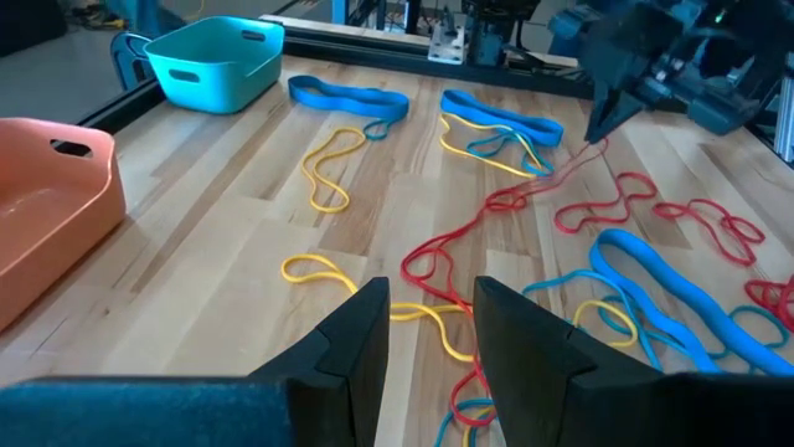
gripper advance to level with the orange basket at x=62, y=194 = 19.8 cm.
the orange basket L-R distance from jaws = Left: 27.0 cm.
